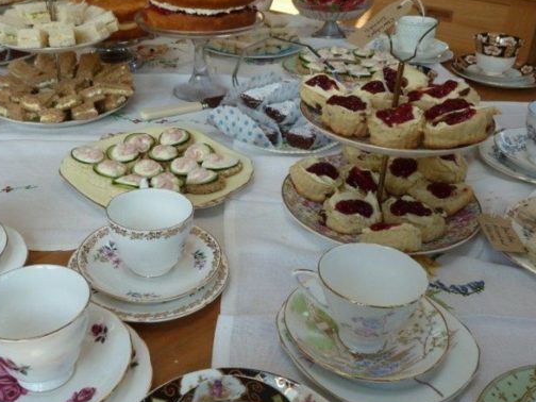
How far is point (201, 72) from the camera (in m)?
1.52
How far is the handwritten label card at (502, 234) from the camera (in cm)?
92.3
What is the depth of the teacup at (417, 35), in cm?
159.0
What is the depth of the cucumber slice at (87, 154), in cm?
112.3
